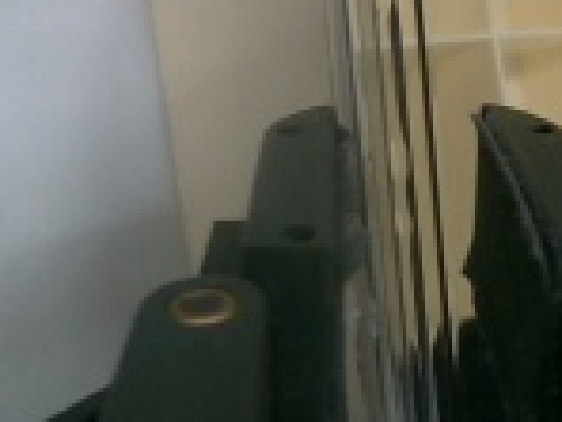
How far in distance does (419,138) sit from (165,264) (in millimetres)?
103

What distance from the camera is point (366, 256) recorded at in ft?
0.296

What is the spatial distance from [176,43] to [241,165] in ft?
0.124

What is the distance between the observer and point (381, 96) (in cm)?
8.8

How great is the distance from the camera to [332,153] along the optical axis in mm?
89

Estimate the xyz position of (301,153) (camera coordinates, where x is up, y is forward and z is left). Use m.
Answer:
(0.006, 0.089, -0.002)

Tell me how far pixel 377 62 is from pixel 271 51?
0.029m

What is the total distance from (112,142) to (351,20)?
97 mm

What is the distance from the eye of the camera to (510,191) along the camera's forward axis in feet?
0.268

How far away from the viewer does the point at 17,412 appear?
0.167 meters

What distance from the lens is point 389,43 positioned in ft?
0.288

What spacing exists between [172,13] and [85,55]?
0.069ft

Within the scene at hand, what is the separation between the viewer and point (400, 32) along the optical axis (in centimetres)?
8.8

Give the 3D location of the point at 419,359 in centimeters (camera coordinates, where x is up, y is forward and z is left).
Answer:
(-1.6, 9.1, -1.5)

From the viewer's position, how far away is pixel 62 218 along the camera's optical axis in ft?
0.560

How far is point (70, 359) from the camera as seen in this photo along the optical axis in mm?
173

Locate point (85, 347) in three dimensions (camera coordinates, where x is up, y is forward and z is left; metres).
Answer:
(-0.027, 0.174, 0.039)

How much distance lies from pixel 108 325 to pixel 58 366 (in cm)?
1.2
